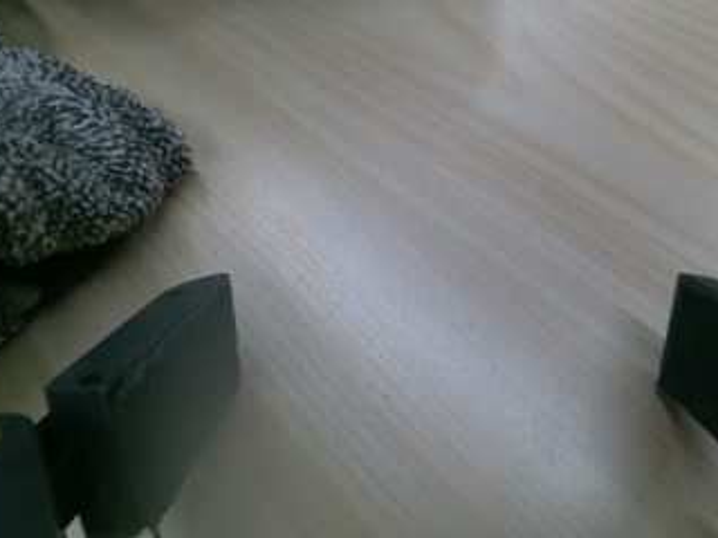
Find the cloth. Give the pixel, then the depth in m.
(32, 178), 0.095 metres
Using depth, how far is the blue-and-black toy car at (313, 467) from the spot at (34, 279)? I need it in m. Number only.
Not in view
